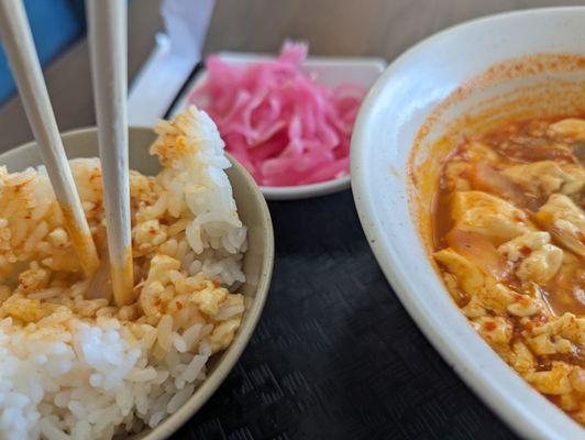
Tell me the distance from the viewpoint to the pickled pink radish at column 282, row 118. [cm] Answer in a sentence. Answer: The pickled pink radish at column 282, row 118 has a depth from the camera of 39.9 cm.
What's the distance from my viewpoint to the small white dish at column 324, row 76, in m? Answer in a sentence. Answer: The small white dish at column 324, row 76 lies at roughly 0.430 m from the camera.
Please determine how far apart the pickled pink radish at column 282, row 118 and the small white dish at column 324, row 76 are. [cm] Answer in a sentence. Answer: The pickled pink radish at column 282, row 118 and the small white dish at column 324, row 76 sit about 4.3 cm from each other.
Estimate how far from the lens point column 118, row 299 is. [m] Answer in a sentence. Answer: In this image, the depth of point column 118, row 299 is roughly 0.290 m.
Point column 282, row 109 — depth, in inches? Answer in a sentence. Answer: Point column 282, row 109 appears at a camera distance of 15.8 in.
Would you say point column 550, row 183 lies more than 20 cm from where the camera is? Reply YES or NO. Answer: YES
